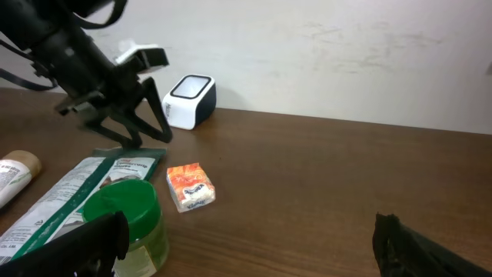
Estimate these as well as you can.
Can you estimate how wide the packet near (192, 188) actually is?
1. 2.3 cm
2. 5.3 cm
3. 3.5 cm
2.
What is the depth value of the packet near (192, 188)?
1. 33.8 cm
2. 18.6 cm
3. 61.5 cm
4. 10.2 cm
1.
